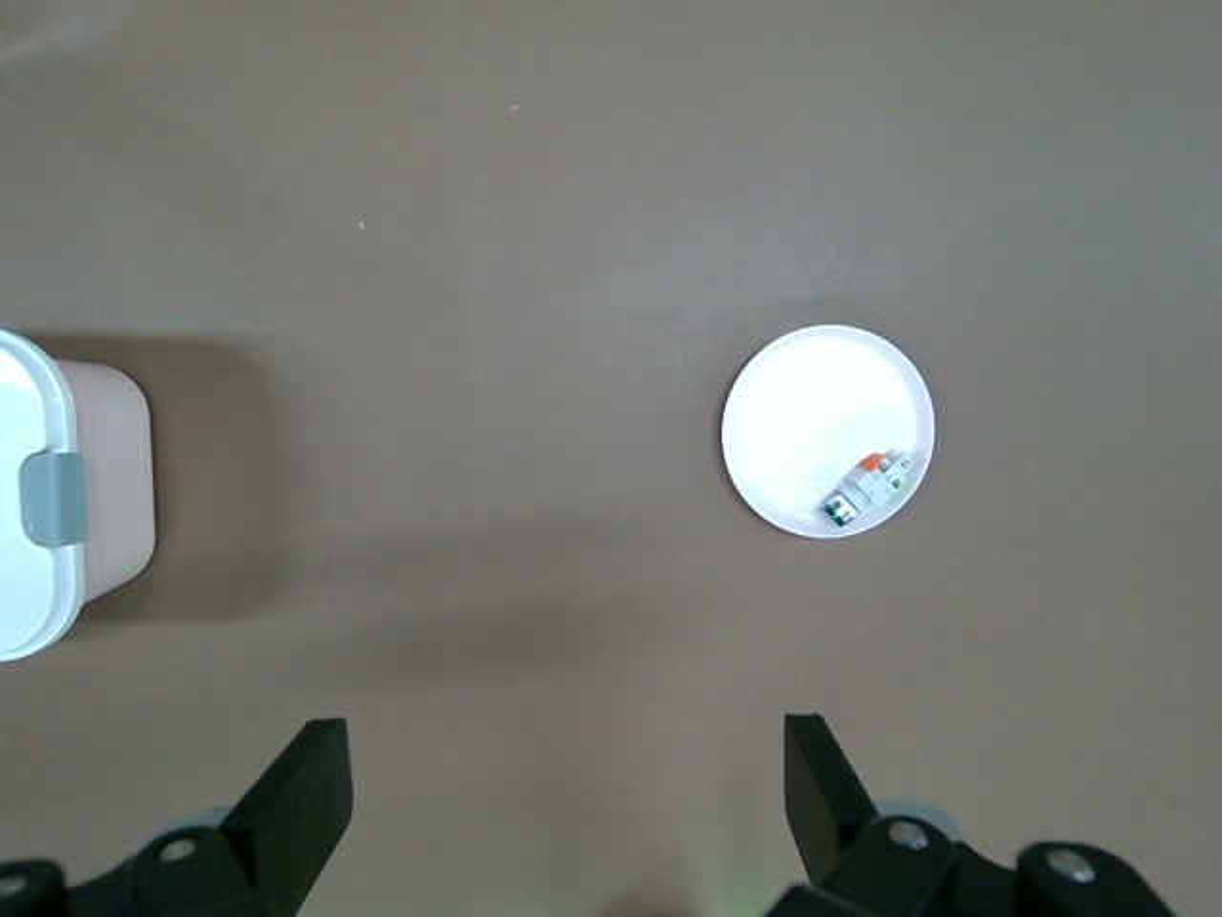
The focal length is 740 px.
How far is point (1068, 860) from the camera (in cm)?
9.5
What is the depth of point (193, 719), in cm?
68.6
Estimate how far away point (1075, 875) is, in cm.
9.2
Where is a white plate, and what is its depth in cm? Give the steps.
Location: (829, 396)
Endpoints: (722, 431), (934, 431)
Span in the image = 934 - 722 = 212 px
Real span ≈ 18.4 cm
Depth = focal length · real span / span in the image = 740 · 18.4 / 212 = 64.2 cm
